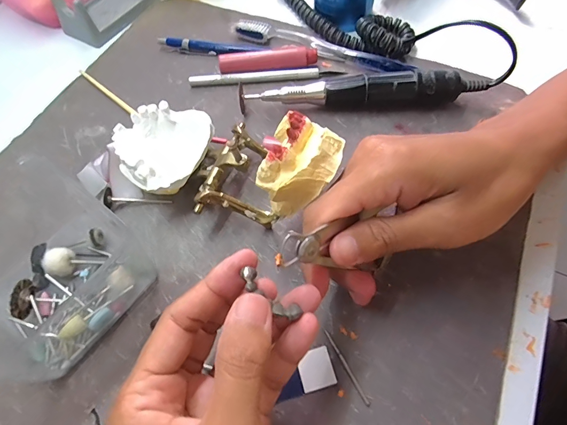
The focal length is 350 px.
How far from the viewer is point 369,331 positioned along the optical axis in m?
0.214

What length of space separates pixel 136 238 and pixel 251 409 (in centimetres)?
16.1

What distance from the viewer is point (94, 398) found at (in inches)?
8.00

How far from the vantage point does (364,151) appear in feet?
0.618

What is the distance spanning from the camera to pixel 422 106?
285 millimetres

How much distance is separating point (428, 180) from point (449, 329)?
10.3cm

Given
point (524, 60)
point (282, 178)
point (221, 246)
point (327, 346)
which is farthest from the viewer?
point (524, 60)

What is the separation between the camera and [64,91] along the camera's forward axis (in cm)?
32.1

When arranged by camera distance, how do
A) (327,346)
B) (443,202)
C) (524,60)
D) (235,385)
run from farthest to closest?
(524,60), (327,346), (443,202), (235,385)

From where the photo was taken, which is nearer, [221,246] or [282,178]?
[282,178]

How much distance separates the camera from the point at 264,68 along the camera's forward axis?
0.315m

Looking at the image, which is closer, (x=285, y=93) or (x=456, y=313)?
(x=456, y=313)

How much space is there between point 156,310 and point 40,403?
7.8 centimetres

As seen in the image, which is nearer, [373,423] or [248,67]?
[373,423]

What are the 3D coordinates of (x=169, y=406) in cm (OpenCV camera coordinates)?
(-4.8, 8.0, 14.7)

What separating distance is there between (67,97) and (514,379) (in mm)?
398

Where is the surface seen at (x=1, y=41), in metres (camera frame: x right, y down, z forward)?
(-0.303, -0.184, 0.380)

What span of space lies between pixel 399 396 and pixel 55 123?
0.333 meters

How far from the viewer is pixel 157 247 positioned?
9.63 inches

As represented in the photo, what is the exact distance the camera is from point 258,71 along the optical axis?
31.2cm

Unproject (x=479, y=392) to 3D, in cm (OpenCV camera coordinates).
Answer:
(10.9, 10.0, 19.6)

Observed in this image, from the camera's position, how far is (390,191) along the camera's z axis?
165 mm

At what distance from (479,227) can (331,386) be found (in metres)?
0.118
